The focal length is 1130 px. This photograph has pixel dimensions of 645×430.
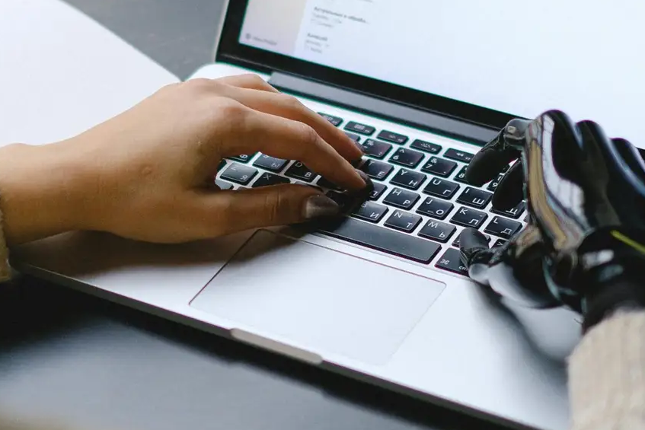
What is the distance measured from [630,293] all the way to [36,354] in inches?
13.4

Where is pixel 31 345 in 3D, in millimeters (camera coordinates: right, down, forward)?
(-176, 79, 674)

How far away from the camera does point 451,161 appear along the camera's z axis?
818 millimetres

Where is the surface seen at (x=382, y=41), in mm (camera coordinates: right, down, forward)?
(45, -132, 860)

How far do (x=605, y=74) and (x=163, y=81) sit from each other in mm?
341

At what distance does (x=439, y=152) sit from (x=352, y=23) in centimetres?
12

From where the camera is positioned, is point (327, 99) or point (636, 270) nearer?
point (636, 270)

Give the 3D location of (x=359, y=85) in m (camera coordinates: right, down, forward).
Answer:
(0.03, -0.10, 0.87)

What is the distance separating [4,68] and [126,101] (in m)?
0.11

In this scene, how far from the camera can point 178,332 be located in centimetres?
69

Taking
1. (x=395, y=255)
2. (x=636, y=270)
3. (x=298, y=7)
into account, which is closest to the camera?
(x=636, y=270)

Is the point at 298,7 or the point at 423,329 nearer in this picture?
the point at 423,329

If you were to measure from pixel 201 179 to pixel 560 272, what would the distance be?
0.24m

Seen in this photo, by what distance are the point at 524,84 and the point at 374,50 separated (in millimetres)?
115

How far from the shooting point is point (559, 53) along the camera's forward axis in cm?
82

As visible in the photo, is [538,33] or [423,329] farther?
[538,33]

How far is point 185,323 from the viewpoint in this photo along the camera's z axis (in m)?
0.69

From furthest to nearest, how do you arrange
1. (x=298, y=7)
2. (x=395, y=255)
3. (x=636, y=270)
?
(x=298, y=7)
(x=395, y=255)
(x=636, y=270)

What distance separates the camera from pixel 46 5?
977mm

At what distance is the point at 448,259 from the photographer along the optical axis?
0.73 m

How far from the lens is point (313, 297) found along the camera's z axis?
70 centimetres

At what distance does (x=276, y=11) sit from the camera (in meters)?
0.88

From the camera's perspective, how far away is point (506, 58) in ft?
2.75
